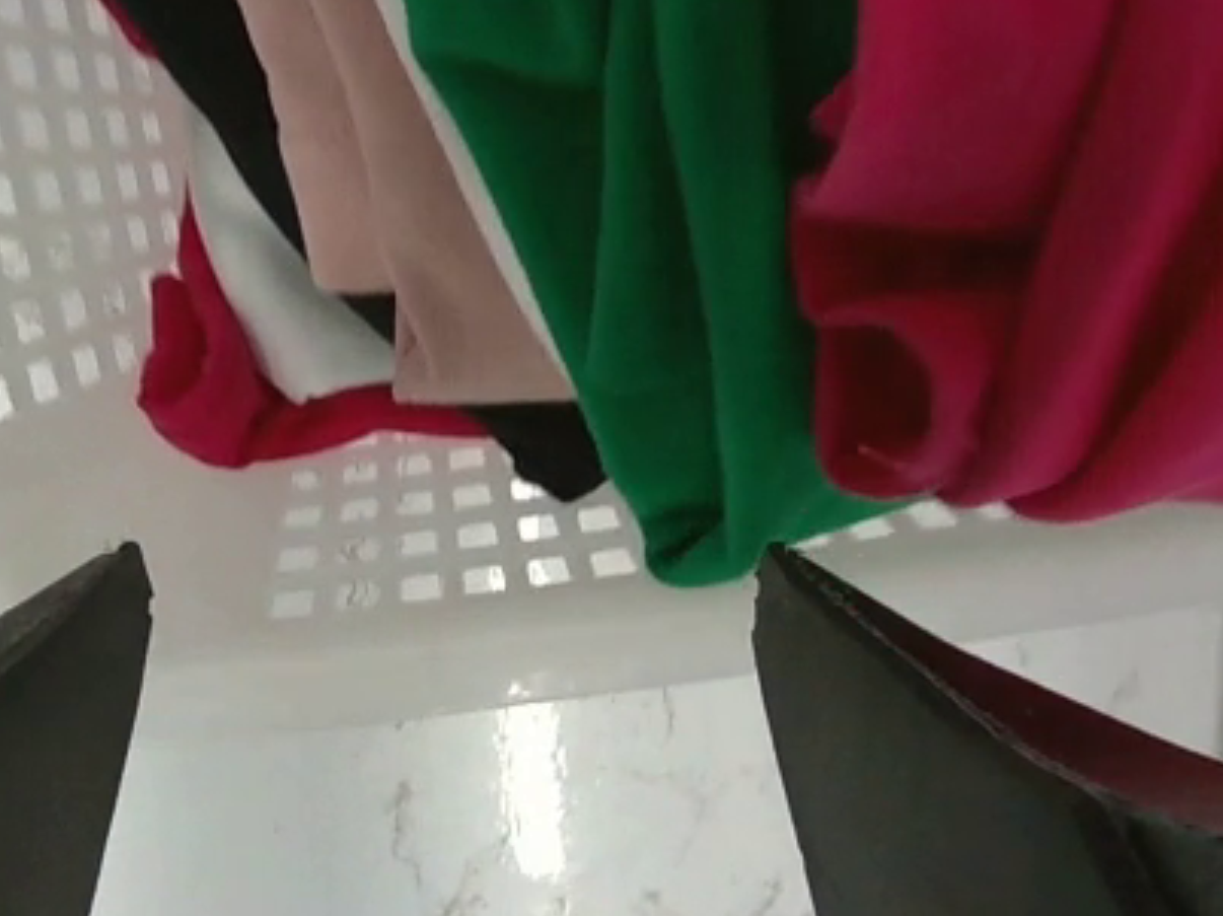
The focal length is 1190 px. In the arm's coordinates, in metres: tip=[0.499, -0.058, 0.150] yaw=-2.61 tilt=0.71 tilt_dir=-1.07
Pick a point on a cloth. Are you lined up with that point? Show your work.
Cloth: pixel (1121, 220)
Where the gripper would land if it went straight down: (441, 466)
Offset right in the image ≈ 0.061 m
Offset up in the image ≈ 0.044 m
Image right, in the arm's axes = (cos(yaw), sin(yaw)) = (cos(-2.61), sin(-2.61)) = (-0.862, -0.507)
Image up, in the arm's axes = (-sin(yaw), cos(yaw)) = (0.507, -0.862)
Move = offset right * image right + offset up * image up = 0.061 * (-0.862, -0.507) + 0.044 * (0.507, -0.862) = (-0.030, -0.069) m
Target = tip + move = (0.499, -0.058) + (-0.030, -0.069) = (0.469, -0.127) m
Distance to move = sqrt((-0.030)^2 + (-0.069)^2) = 0.075 m
Lined up (within 0.02 m)? 0.075 >= 0.02, so no
